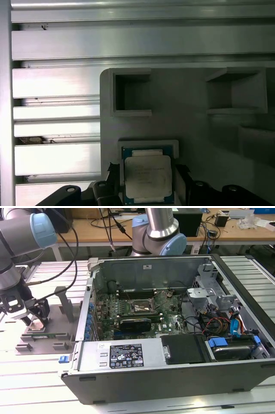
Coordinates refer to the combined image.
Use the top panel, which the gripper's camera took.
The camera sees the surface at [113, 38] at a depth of 17.9 cm.
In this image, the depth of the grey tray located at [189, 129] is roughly 17.2 cm.
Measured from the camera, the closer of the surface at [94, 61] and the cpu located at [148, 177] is the cpu located at [148, 177].
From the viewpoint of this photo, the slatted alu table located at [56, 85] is 17.5 cm away.
